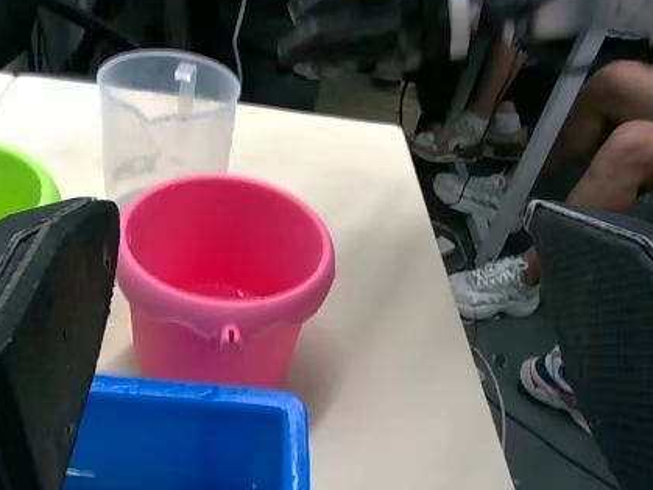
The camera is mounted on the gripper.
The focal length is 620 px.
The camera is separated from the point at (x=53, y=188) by 34 centimeters.
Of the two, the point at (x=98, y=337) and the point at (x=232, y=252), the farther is the point at (x=232, y=252).
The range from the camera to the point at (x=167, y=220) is 35 centimeters.
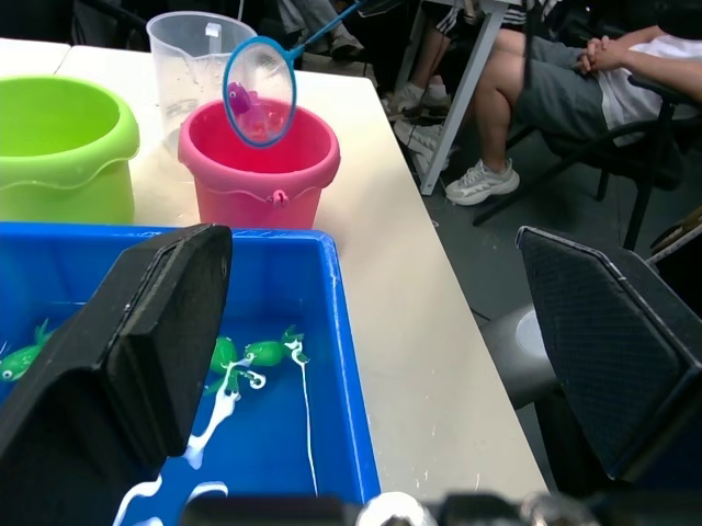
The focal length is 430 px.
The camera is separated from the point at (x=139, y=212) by 34 centimeters.
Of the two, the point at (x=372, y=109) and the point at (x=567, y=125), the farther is the point at (x=567, y=125).
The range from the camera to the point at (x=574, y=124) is 117 centimeters.
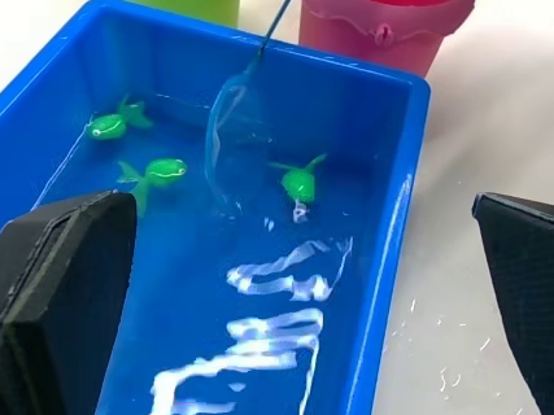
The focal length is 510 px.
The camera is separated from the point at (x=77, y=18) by 28 centimeters.
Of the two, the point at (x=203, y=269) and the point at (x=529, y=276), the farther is the point at (x=203, y=269).
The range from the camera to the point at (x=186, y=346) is 24 centimeters.
